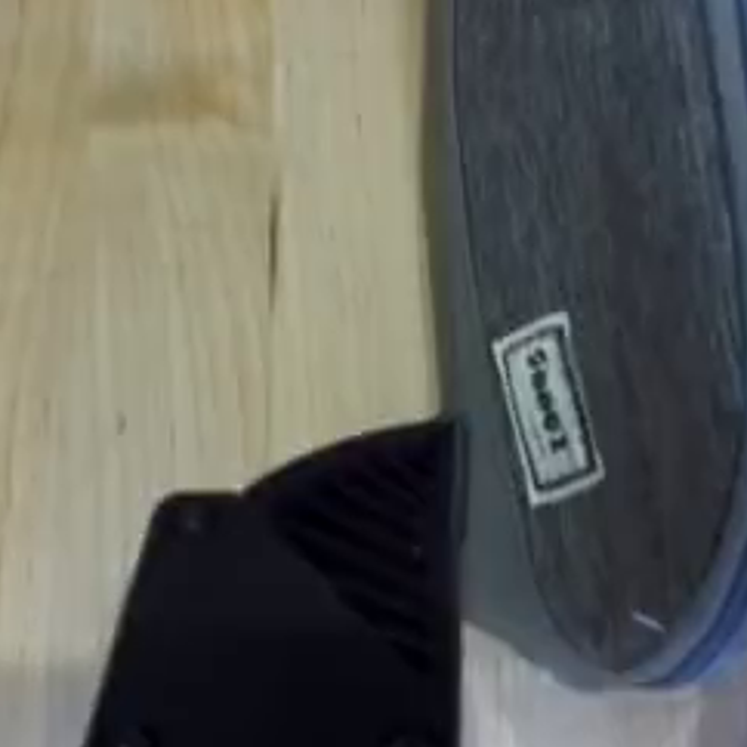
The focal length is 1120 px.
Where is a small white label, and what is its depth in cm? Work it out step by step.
Location: (535, 353)
Edge pixels: (528, 325), (568, 496)
Size in pixels = sqrt((568 - 528)^2 + (496 - 325)^2) = 176 px
Real size ≈ 3.9 cm
Distance = focal length * real size / size in pixels = 1120 * 3.9 / 176 = 24.8 cm
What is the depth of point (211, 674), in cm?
11.4
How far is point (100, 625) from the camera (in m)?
0.242
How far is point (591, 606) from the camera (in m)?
0.235
